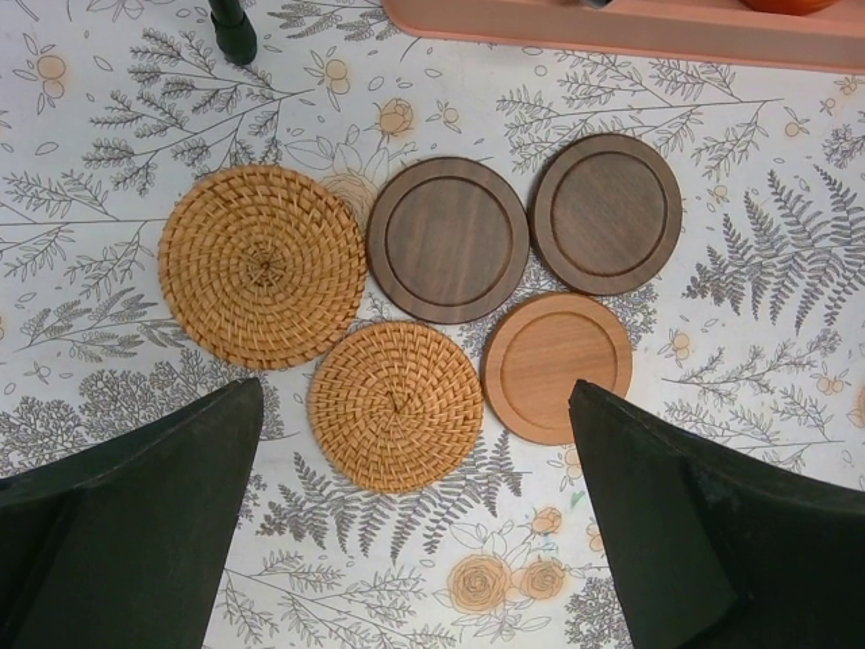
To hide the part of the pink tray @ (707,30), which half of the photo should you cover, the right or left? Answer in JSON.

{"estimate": "right"}

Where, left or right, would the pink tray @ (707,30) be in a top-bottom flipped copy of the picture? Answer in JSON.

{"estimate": "right"}

